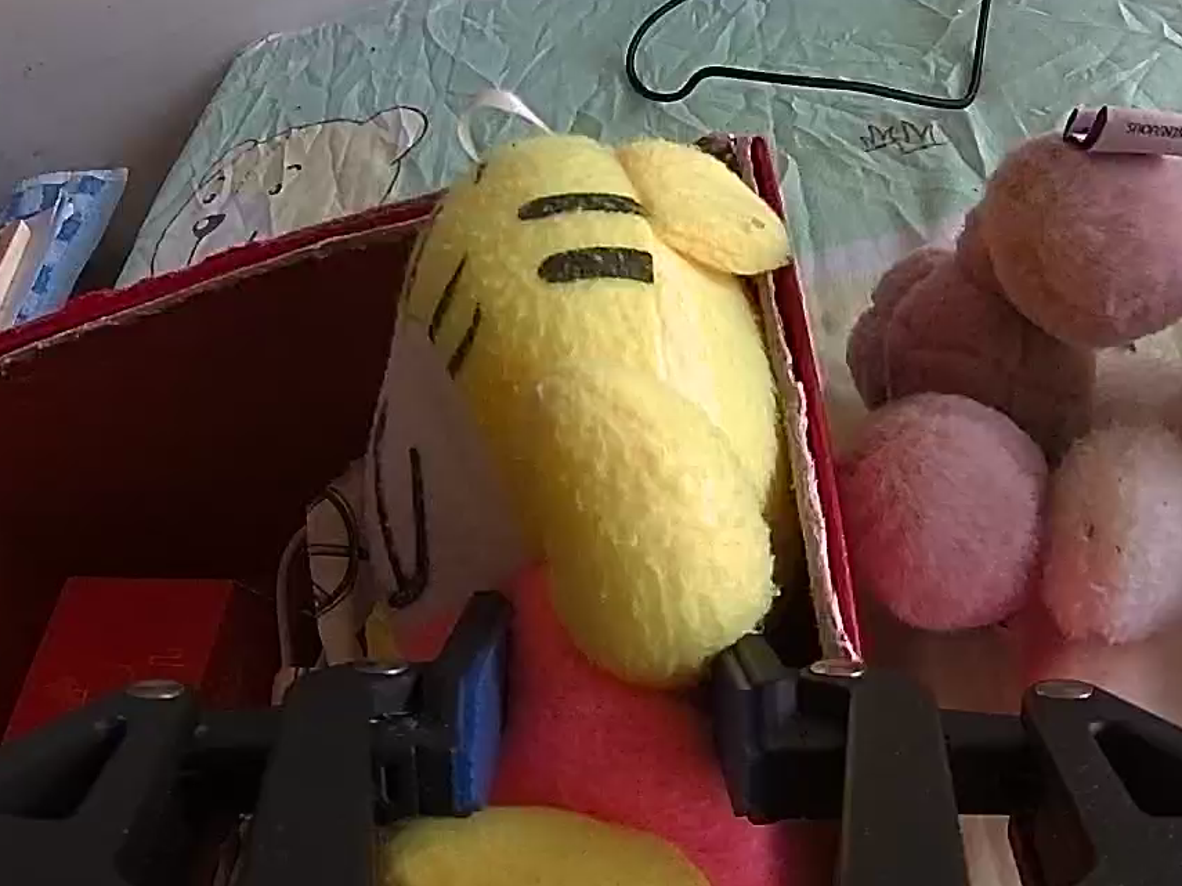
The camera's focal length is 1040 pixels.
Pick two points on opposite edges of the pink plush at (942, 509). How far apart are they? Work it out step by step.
Actual span ~ 4.0 cm
Opposite edges: (942, 394), (942, 629)
Apparent span = 629 - 394 = 235 px
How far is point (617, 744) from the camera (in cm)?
11.7
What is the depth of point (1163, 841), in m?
0.060
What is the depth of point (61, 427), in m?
0.273
